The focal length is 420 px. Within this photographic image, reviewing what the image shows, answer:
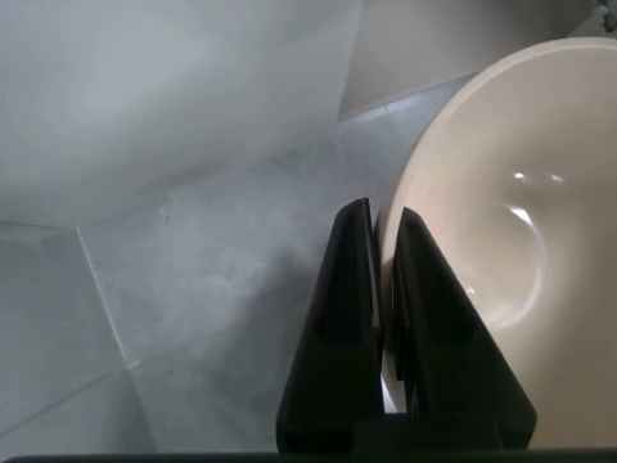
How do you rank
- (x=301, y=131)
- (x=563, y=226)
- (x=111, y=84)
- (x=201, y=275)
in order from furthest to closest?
1. (x=201, y=275)
2. (x=301, y=131)
3. (x=111, y=84)
4. (x=563, y=226)

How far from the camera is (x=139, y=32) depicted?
237mm

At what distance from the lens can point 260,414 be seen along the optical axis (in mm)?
688

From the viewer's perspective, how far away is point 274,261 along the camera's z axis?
2.266 ft

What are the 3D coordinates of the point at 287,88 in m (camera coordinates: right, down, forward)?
(-0.018, -0.129, 0.382)

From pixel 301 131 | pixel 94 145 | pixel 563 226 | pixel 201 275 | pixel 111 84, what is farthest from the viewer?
pixel 201 275

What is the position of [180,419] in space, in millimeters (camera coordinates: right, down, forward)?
(-202, 300, 681)

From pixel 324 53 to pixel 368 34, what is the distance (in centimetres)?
23.2

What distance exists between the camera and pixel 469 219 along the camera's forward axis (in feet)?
0.524

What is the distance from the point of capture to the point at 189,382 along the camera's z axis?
68.0 cm

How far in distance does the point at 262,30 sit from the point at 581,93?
0.207 meters

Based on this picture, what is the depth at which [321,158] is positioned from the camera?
0.692m

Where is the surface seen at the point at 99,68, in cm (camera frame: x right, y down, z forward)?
(-12.2, -9.6, 25.9)

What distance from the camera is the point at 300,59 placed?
0.335 m

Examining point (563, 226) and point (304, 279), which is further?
point (304, 279)

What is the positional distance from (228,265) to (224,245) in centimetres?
3.4

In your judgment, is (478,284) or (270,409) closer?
(478,284)

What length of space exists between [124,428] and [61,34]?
56.1cm

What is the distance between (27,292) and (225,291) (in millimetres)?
259

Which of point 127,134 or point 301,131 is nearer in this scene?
point 127,134

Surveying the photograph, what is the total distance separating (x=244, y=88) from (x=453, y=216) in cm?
24.9

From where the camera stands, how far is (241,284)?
68.8 cm

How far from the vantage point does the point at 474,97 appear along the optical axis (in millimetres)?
118
